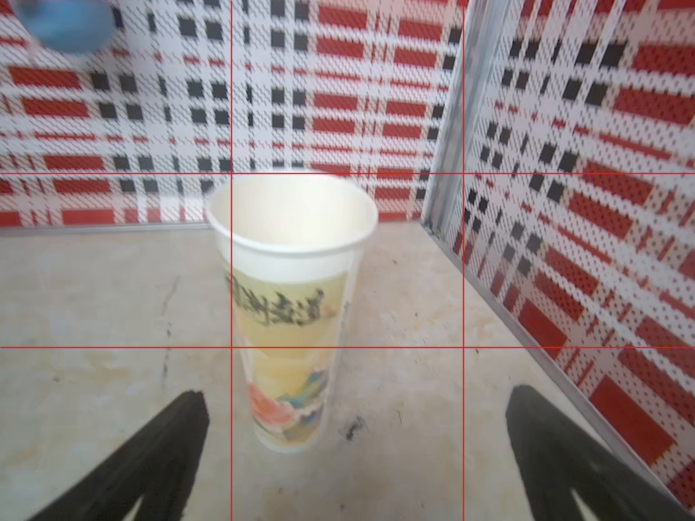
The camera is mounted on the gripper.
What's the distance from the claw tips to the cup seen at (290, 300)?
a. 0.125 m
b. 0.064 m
b
